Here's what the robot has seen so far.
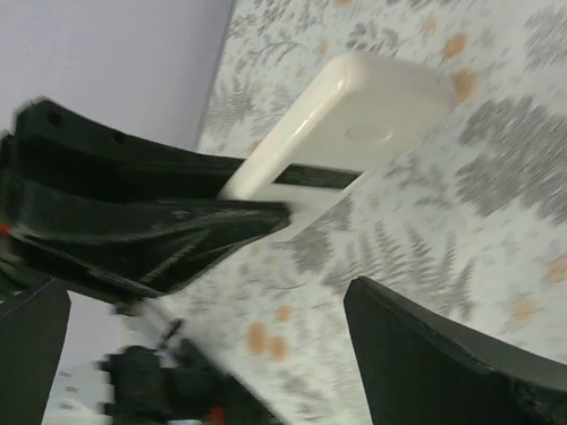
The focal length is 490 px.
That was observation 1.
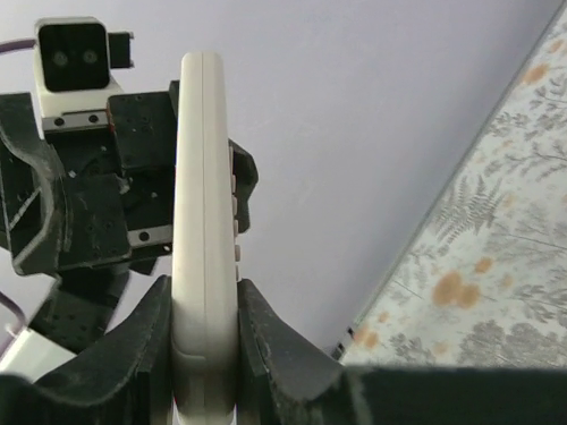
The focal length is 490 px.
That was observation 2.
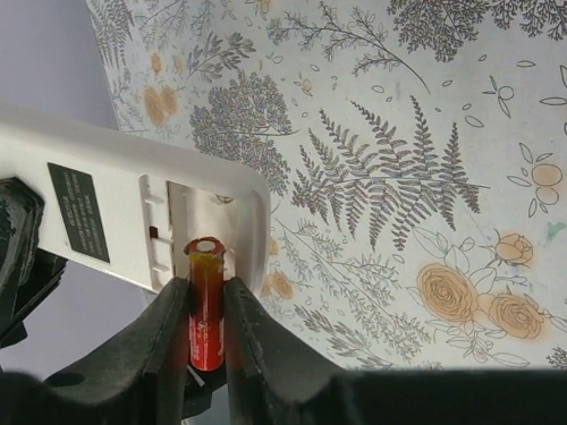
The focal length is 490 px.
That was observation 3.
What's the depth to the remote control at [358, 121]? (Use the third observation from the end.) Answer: 18.1 centimetres
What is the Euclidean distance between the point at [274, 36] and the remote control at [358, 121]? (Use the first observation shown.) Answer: 51.0 centimetres
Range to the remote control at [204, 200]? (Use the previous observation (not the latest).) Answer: 13.4 centimetres
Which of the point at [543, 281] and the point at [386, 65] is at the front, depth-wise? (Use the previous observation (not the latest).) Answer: The point at [543, 281]
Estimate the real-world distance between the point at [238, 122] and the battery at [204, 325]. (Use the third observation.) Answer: 29.3 centimetres
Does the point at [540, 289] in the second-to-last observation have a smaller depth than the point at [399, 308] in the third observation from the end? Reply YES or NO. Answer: NO
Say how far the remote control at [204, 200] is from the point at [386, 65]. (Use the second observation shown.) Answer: 69.7 centimetres
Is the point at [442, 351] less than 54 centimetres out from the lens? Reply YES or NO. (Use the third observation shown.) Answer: YES
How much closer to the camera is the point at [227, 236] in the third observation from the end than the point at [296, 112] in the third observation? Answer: 12.4 centimetres
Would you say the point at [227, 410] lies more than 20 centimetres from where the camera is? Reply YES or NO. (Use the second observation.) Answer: NO
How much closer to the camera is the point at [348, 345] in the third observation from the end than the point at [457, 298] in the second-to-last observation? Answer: 13.0 centimetres
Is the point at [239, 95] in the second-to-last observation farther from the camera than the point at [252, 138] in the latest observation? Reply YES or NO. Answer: YES
